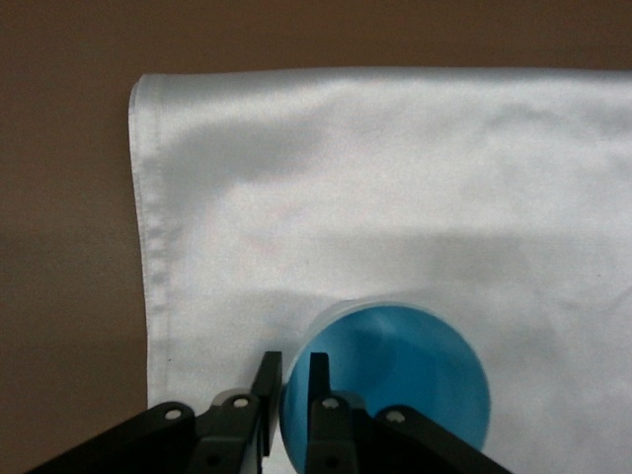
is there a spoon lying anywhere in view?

no, there's no spoon

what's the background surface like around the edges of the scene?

it's a plain brown surface.

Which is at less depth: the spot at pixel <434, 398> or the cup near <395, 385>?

the spot at pixel <434, 398>

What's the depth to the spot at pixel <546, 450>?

0.222 metres

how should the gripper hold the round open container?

pinch the rim gently, don't squeeze hard

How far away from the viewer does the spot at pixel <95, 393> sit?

0.210 metres

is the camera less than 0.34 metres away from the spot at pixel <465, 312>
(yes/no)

yes

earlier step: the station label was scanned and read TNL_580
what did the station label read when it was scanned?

TNL_580

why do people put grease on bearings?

it cuts down friction and wear so the parts turn smoothly.

